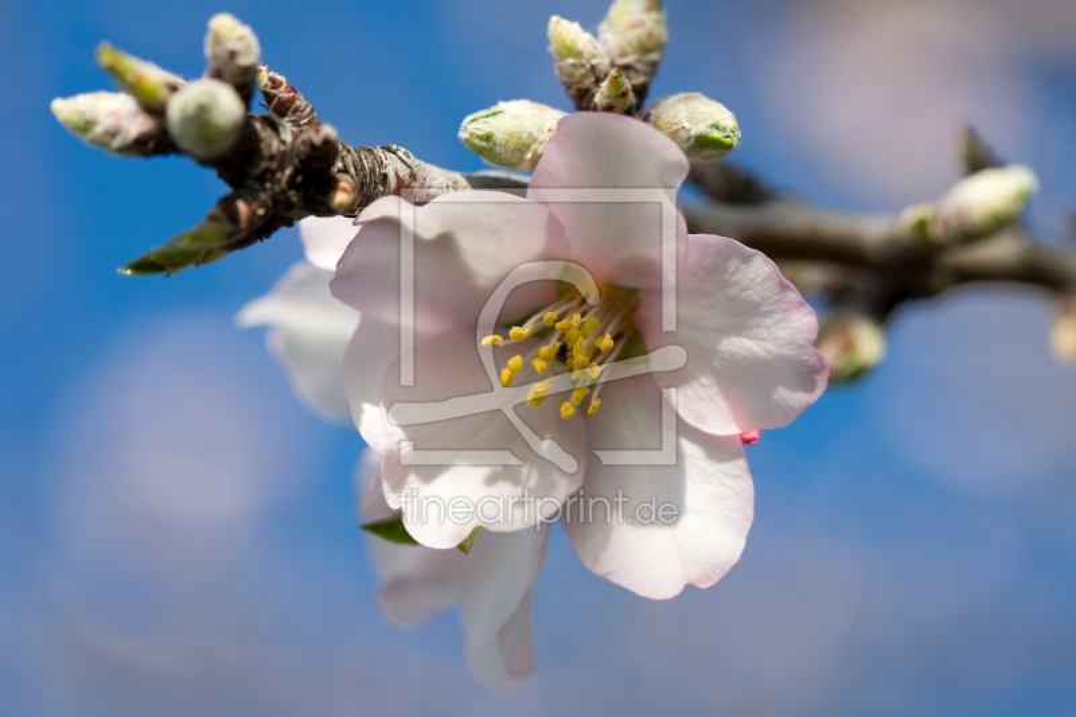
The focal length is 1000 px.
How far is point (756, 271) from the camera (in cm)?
7.0
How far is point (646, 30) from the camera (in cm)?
7.9
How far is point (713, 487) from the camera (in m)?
0.08
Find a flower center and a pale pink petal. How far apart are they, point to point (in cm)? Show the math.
Flower center: pixel (572, 345), depth ≈ 8.3 cm
Pale pink petal: pixel (448, 256), depth ≈ 7.6 cm
Offset in the image plane ≈ 1.2 cm
Depth offset = 8.3 - 7.6 = 0.7 cm
Distance = √(offset in the image plane² + depth offset²) = √(1.2² + 0.7²) = 1.4 cm
